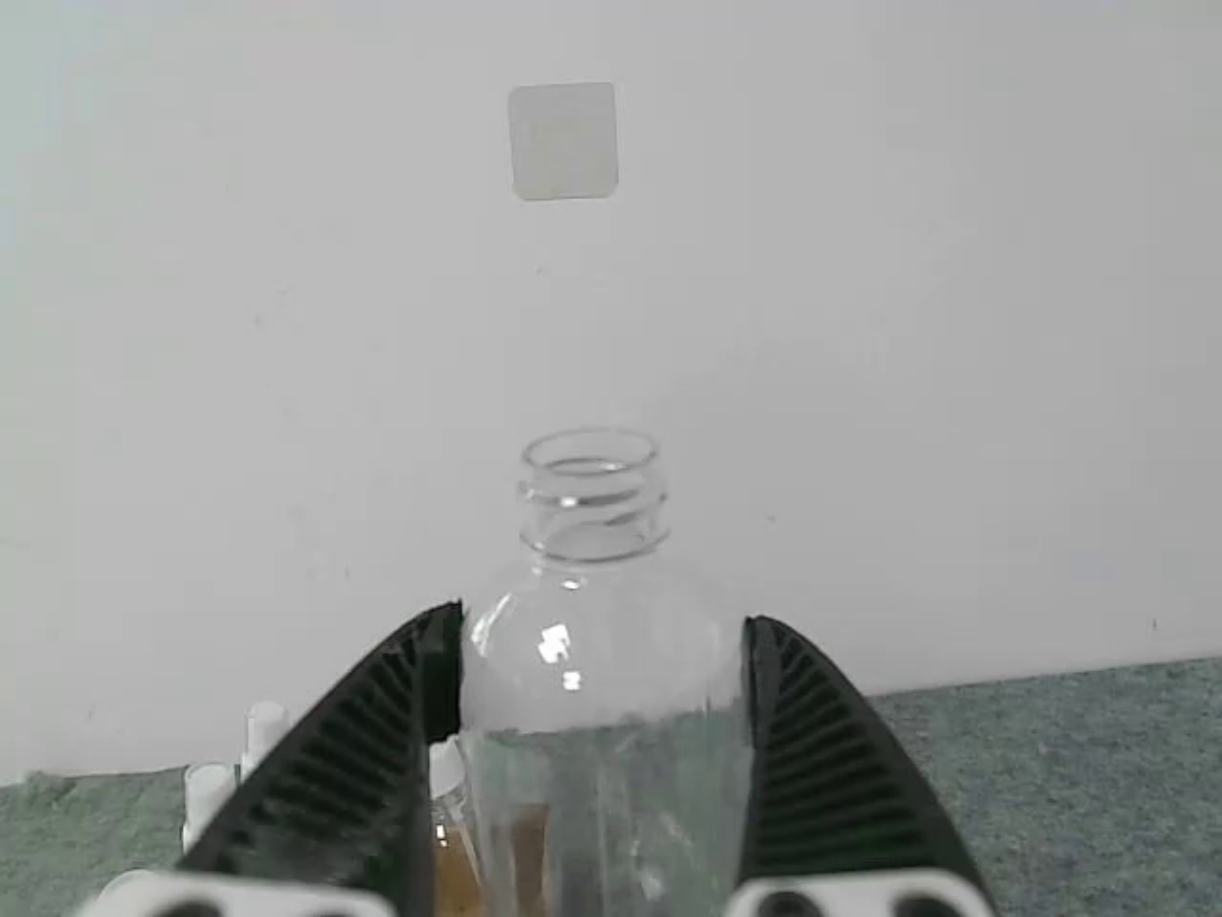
**Measure the width of the small square plate at 566,140 from the image. (in millimetres)**
61 mm

